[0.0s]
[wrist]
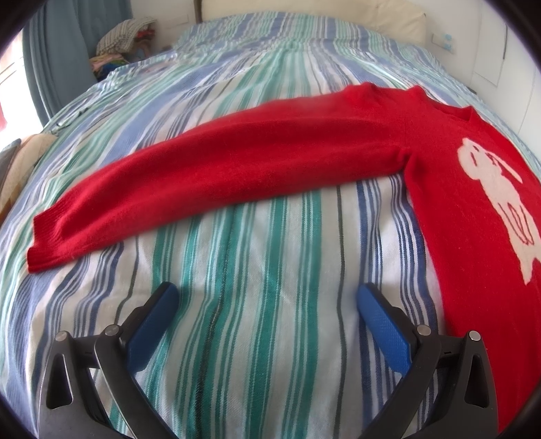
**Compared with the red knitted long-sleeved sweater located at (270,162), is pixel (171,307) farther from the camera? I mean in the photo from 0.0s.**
no

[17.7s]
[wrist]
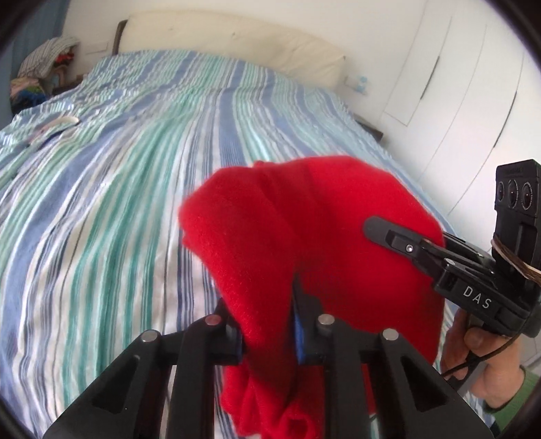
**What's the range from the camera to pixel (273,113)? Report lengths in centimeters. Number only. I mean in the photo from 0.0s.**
16.3

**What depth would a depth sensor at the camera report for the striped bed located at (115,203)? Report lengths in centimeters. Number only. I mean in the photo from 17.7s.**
22.8

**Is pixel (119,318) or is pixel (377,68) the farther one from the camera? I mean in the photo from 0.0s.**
pixel (377,68)

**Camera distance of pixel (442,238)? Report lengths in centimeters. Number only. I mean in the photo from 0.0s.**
9.7

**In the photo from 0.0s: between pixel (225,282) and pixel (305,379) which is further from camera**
pixel (225,282)

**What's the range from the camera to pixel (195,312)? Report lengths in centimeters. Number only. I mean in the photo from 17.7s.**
17.4

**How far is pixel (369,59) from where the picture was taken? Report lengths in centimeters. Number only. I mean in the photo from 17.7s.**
123.6

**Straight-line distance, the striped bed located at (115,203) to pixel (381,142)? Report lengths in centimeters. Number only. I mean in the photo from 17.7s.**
197.1

